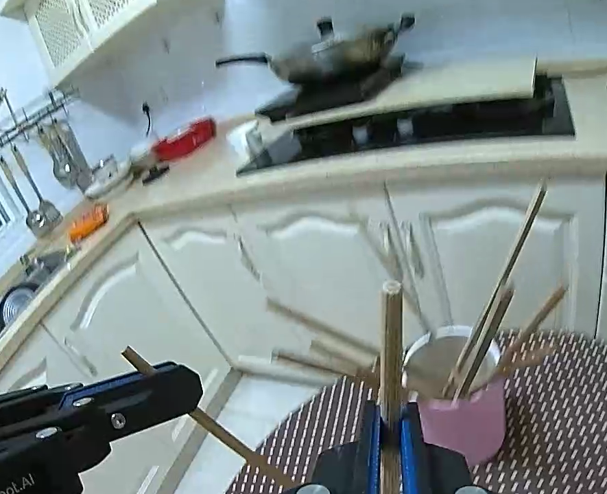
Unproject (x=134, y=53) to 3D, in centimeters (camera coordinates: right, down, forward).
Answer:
(-74.9, -83.2, 158.3)

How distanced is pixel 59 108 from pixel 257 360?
1.311m

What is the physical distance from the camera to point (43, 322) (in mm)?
949

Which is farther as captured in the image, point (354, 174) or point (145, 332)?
point (145, 332)

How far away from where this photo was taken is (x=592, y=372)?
345 millimetres

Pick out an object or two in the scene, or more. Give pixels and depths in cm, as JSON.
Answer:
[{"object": "pink cup", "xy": [466, 420], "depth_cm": 28.6}]

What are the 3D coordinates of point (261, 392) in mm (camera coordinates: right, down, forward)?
(-164, 518, 1473)

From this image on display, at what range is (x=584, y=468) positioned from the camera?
0.270 m

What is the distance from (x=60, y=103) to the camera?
1.489 meters

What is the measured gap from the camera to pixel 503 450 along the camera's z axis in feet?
1.065

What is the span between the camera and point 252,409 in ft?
4.670

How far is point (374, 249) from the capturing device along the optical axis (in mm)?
882

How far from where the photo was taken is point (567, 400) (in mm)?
335

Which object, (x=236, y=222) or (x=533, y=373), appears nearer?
(x=533, y=373)

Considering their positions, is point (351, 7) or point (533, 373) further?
point (351, 7)

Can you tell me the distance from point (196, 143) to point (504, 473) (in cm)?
150.0

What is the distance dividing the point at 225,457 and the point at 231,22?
4.832ft

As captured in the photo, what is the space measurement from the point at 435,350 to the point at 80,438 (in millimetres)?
298
